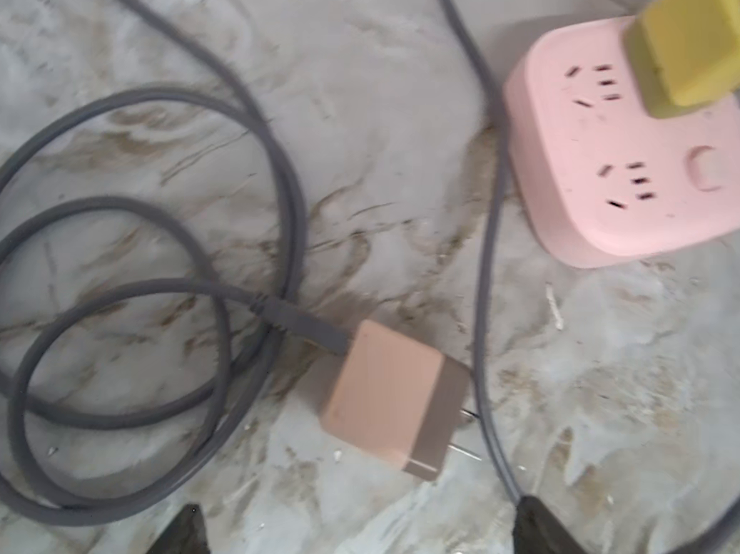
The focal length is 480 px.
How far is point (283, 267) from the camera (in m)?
0.194
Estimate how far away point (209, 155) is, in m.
0.202
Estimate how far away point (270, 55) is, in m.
0.216
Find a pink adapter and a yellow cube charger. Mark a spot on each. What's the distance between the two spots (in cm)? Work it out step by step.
Pink adapter: pixel (635, 187), depth ≈ 19.4 cm
Yellow cube charger: pixel (697, 50), depth ≈ 17.5 cm
Difference in the image plane ≈ 4.6 cm
Depth difference = 19.4 - 17.5 = 1.9 cm
Distance = √(difference in the image plane² + depth difference²) = √(4.6² + 1.9²) = 5.0 cm
